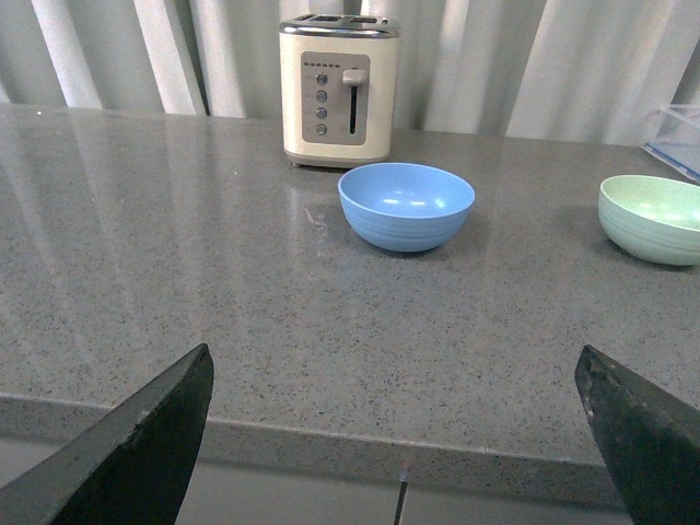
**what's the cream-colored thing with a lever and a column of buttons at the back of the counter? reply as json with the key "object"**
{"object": "toaster"}

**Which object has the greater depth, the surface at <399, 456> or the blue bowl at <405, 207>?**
The blue bowl at <405, 207>

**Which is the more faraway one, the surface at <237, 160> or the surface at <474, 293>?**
The surface at <237, 160>

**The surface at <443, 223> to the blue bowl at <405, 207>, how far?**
About 11.3 centimeters

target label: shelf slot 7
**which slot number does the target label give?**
slot 7

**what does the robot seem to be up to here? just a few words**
probably picking up or moving bowls

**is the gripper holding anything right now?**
no, there's nothing between its fingers.

